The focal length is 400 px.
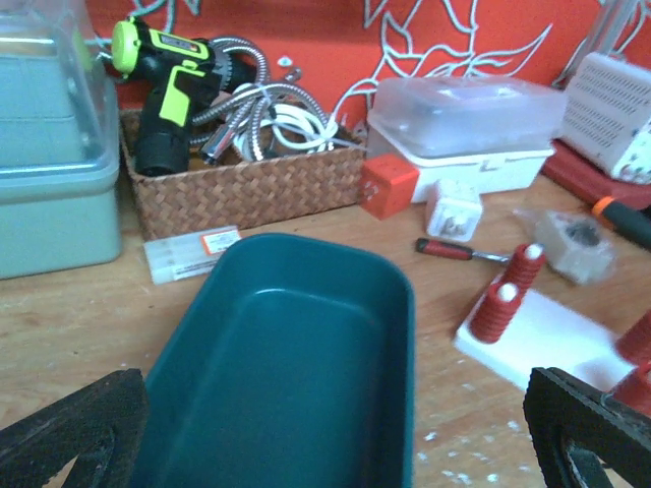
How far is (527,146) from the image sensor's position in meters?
0.576

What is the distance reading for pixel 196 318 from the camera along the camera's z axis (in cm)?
28.6

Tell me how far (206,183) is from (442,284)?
0.895 ft

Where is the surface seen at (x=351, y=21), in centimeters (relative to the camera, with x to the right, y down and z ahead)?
(2.7, -32.2, 55.7)

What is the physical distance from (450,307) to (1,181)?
0.404m

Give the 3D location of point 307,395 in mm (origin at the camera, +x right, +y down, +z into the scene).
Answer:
(-19, 115, 311)

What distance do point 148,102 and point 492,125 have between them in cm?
42.2

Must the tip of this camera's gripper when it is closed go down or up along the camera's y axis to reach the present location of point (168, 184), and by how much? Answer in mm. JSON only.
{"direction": "up", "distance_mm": 95}

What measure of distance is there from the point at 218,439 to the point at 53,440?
236 millimetres

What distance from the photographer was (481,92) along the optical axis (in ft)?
1.808

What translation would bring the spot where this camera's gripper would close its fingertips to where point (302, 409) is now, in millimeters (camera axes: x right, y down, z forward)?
(-23, 89, 207)

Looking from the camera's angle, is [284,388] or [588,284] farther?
[588,284]

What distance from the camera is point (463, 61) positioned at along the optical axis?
663 millimetres

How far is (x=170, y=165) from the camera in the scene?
1.228 feet

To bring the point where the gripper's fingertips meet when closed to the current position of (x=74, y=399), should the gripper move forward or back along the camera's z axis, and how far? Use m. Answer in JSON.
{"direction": "back", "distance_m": 0.021}

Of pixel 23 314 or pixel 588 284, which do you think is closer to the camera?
pixel 23 314

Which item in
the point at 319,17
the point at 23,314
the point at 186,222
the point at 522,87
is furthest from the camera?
the point at 522,87

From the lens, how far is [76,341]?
1.061 ft

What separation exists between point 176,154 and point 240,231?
0.113 metres

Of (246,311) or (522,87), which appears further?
(522,87)

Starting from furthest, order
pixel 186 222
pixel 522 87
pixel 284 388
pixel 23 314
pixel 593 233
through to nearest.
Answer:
pixel 522 87 → pixel 593 233 → pixel 186 222 → pixel 23 314 → pixel 284 388

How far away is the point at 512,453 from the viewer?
300 millimetres

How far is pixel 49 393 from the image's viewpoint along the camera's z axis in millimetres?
287

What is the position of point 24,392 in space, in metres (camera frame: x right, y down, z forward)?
(-0.224, 0.105, 0.285)

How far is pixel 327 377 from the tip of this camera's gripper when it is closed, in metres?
0.241

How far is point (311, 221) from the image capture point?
1.632 feet

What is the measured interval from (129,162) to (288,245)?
0.592 ft
